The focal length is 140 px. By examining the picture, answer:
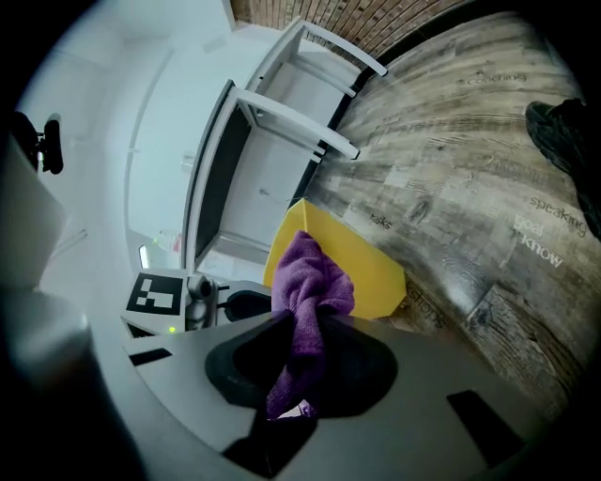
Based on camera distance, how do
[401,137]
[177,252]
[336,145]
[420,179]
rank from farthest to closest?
[177,252], [336,145], [401,137], [420,179]

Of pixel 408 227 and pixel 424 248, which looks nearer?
pixel 424 248

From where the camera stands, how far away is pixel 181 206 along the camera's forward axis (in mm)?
1226

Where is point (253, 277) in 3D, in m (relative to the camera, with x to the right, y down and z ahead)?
(-0.552, 0.388, 1.444)

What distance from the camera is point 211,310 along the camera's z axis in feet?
0.456

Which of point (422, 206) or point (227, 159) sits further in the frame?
point (227, 159)

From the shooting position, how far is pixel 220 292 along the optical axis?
0.547ft

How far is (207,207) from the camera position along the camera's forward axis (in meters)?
0.846

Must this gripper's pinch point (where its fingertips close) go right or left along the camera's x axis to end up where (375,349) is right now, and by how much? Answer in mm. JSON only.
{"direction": "right", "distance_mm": 38}

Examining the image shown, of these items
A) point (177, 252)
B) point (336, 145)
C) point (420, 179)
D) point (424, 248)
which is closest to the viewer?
point (424, 248)

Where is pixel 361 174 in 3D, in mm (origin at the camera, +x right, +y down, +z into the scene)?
(268, -320, 612)

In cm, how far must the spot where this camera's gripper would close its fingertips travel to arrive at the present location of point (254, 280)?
150.8

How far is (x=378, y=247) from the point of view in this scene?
40.6cm

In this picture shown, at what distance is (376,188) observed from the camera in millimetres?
491

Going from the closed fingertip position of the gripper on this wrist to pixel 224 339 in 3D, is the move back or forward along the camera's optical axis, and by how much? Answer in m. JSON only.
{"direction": "back", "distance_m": 0.059}

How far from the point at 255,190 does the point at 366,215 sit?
118.7 centimetres

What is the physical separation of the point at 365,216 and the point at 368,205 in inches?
1.84

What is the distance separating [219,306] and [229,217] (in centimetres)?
146.2

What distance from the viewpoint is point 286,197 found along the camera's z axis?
4.747ft

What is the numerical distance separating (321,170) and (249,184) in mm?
714

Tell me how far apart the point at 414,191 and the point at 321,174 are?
3.106ft

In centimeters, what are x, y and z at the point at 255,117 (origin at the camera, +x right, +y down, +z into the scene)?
(-38.5, -97.7, 87.7)

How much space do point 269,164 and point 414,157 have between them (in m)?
1.241

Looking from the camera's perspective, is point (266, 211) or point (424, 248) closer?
point (424, 248)

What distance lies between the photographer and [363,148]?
25.53 inches

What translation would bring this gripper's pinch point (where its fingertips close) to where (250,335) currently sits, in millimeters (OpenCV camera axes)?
(-18, -9, -50)

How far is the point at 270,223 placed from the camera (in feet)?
5.039
